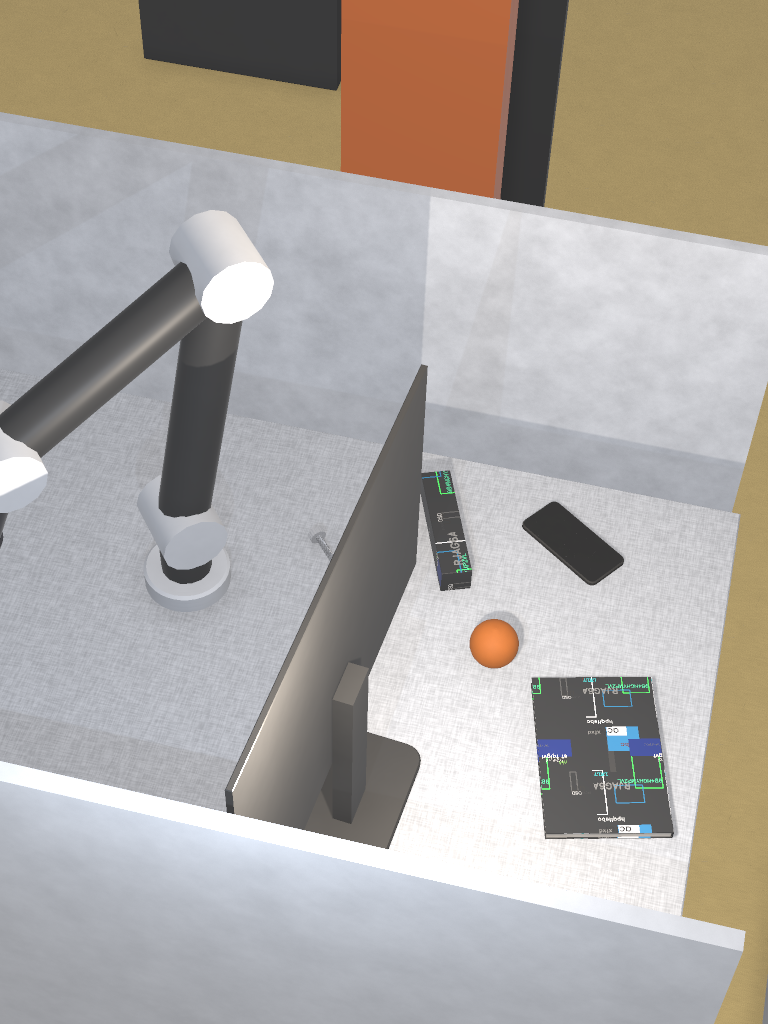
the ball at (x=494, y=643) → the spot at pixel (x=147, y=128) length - 8.1 feet
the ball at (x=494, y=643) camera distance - 7.6 feet
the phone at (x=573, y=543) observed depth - 8.2 feet
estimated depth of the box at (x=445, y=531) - 8.1 feet
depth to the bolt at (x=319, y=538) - 8.2 feet
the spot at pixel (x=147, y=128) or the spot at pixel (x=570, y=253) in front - the spot at pixel (x=570, y=253)
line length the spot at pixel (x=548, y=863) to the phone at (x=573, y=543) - 1.7 feet
